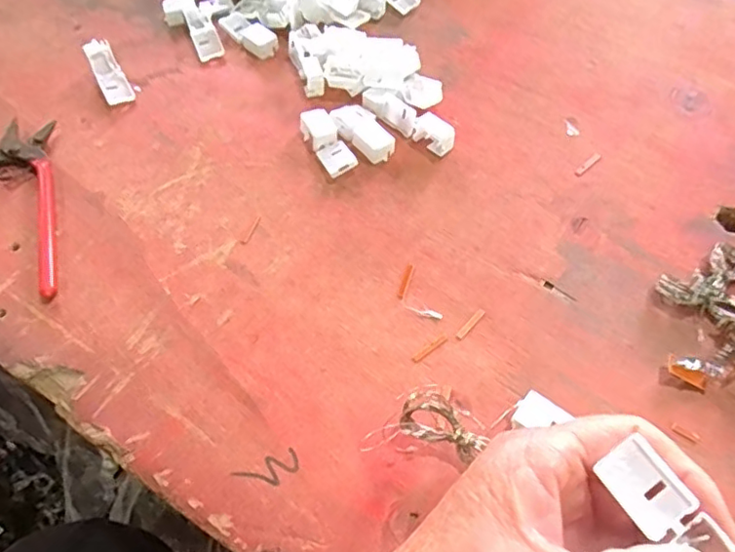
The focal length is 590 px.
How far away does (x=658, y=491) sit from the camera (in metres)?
0.186

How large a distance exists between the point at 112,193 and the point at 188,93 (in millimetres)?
104

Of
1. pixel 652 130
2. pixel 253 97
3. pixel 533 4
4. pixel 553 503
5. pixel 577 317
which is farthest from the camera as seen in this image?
pixel 533 4

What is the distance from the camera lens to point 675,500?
0.184m

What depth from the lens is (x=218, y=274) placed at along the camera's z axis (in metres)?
0.341

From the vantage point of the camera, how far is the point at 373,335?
315 mm

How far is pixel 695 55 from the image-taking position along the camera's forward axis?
0.427 m

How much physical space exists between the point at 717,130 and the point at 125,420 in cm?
40.0

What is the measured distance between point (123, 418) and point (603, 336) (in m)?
0.250

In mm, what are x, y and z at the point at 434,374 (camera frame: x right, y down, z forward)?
(34, 50, 300)

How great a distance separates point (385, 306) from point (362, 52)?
0.669 feet

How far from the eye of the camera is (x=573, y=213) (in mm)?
353

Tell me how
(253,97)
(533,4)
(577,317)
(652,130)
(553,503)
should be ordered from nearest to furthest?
(553,503) → (577,317) → (652,130) → (253,97) → (533,4)

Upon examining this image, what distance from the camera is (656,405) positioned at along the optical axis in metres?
0.286

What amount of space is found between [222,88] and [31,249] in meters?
0.176

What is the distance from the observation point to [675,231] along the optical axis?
1.125 feet

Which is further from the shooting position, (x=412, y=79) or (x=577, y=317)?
(x=412, y=79)

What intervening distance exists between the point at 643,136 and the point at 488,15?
16.8 centimetres

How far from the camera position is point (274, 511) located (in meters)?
0.266

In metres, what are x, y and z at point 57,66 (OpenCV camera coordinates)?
(-0.243, -0.164, 0.459)

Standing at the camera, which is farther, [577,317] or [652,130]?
[652,130]

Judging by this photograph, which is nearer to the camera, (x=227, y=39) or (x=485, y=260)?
(x=485, y=260)

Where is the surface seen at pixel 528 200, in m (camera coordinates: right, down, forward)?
(0.099, -0.046, 0.359)
